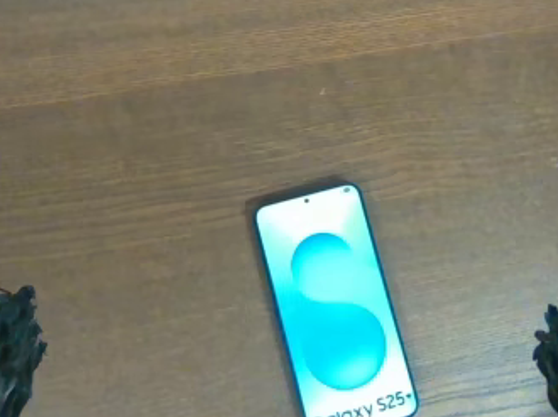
Determine whether the phone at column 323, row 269 is within 50 centimetres of the end-effector fingertips. yes
